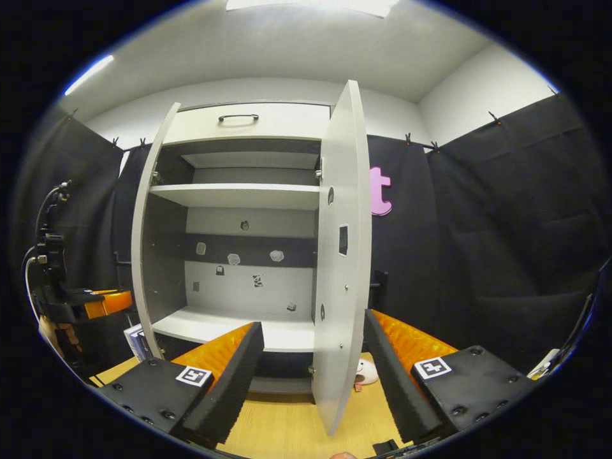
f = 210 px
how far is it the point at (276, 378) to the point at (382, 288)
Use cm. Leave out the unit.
34.8

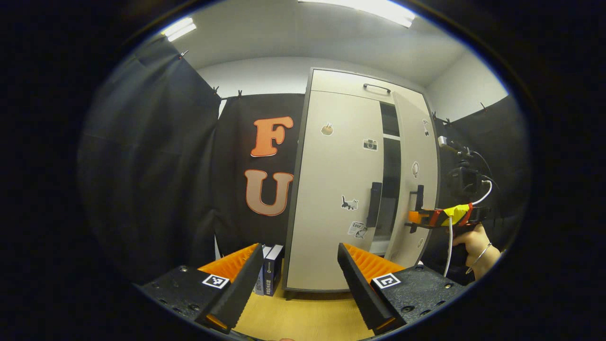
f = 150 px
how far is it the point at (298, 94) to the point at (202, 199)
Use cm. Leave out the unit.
110.6

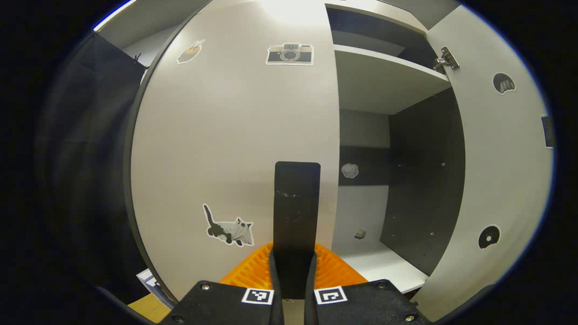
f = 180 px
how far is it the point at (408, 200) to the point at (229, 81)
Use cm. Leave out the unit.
46.4

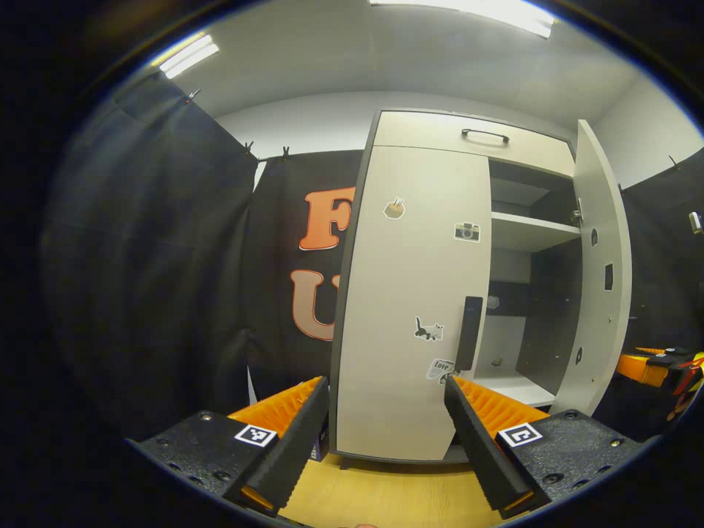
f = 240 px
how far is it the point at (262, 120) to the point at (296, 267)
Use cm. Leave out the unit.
142.0

